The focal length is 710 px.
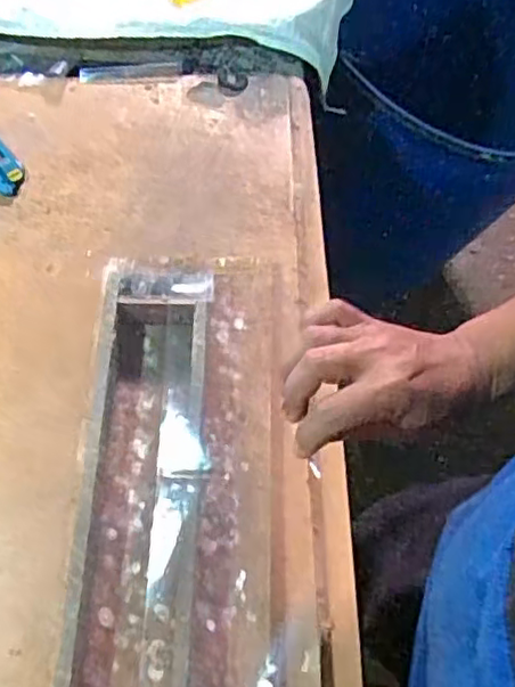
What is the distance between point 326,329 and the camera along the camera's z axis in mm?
481

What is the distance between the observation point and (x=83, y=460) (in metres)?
0.518

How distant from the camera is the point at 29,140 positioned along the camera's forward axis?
0.710 m

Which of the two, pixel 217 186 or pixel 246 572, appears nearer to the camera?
pixel 246 572

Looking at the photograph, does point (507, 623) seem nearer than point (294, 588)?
Yes

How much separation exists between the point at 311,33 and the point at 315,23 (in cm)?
1.1

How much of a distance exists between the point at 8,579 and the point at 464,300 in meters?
1.308

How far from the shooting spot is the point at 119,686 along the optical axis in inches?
19.13

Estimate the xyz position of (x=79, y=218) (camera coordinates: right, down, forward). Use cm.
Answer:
(-17.8, -12.4, 67.9)

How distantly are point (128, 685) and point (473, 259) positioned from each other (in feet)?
4.679

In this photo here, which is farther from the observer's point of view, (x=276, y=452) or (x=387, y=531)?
(x=387, y=531)

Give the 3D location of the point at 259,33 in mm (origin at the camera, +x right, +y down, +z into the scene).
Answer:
(-1, -345, 783)

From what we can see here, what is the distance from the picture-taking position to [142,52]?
788 millimetres

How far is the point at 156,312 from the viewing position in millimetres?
610

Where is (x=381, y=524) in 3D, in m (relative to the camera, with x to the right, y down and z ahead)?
(0.118, 0.180, 0.740)

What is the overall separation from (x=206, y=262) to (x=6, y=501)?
0.273 m

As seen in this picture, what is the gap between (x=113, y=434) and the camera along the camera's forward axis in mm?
567

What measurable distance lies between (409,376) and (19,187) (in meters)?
0.443

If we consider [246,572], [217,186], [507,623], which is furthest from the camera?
[217,186]

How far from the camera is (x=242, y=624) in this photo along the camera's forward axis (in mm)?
507

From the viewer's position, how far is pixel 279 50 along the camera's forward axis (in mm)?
804

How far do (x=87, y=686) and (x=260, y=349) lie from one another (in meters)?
0.290

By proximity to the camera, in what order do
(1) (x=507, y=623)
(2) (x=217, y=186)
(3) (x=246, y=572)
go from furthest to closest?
(2) (x=217, y=186) → (3) (x=246, y=572) → (1) (x=507, y=623)
